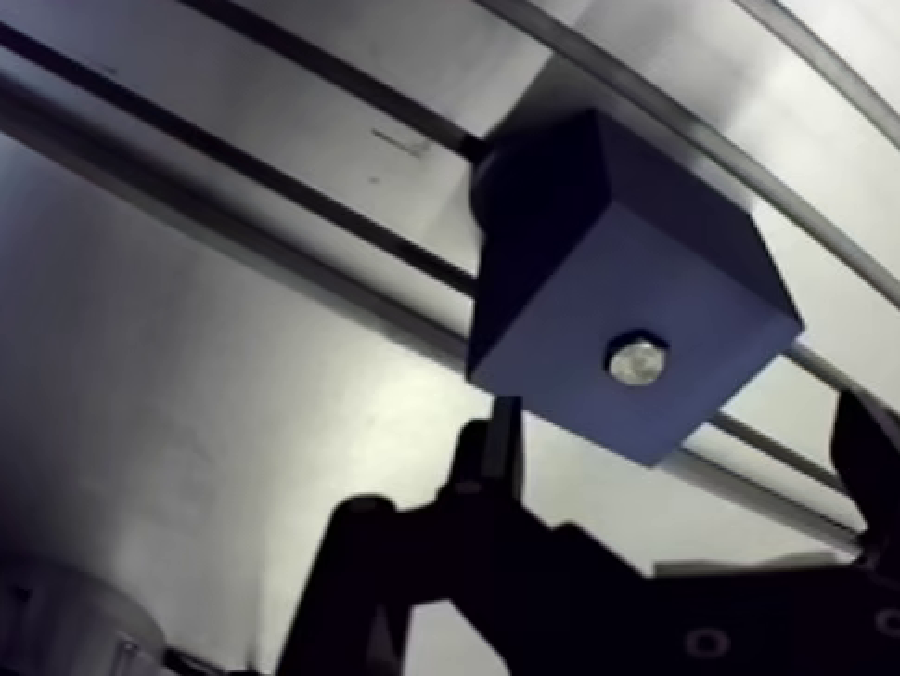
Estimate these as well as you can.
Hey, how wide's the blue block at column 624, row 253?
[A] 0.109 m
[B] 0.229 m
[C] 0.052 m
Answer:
[A]
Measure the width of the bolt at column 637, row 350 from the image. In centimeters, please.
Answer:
1.8 cm
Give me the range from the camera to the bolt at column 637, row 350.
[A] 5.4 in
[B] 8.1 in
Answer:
[B]
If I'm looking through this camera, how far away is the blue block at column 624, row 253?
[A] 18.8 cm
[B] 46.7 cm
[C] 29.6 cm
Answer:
[A]
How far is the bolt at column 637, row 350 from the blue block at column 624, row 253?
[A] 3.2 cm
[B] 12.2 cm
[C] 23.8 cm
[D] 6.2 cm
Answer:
[A]
